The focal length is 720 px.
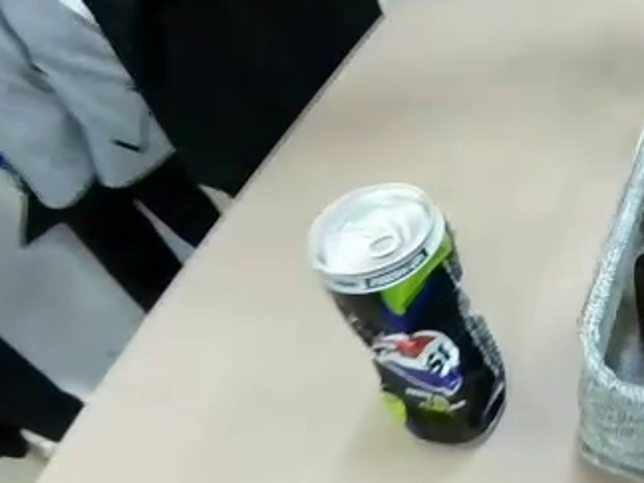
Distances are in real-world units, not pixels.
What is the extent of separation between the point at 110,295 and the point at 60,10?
1138 millimetres

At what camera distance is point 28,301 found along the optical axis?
89.14 inches

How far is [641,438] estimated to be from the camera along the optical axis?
0.864ft

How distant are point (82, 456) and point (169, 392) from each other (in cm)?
7.4

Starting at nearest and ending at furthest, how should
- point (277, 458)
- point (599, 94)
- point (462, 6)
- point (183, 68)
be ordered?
1. point (277, 458)
2. point (599, 94)
3. point (462, 6)
4. point (183, 68)

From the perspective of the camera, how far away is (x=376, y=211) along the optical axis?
0.989 feet

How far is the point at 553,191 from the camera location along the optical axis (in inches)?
17.88

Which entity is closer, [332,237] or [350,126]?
[332,237]

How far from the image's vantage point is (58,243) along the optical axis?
243.1cm

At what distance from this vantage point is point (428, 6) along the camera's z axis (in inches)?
27.33

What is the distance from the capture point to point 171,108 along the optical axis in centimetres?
78.0

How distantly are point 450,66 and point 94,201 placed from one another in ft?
3.166

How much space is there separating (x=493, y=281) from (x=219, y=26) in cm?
43.6

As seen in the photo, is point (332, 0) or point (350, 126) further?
point (332, 0)

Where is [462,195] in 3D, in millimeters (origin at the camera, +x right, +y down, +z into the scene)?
(94, -32, 482)

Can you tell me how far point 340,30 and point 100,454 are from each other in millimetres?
556

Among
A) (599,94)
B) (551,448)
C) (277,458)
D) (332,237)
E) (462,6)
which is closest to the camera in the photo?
(332,237)

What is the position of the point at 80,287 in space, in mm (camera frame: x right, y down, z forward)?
(-762, 132, 2187)

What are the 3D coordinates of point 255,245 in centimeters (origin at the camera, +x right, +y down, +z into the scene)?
(-4.8, 0.2, 52.4)

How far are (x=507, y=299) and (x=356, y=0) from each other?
0.535 meters

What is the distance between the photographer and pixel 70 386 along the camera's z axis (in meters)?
1.869

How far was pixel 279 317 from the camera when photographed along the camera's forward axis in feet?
1.525

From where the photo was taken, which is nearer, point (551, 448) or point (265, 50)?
point (551, 448)
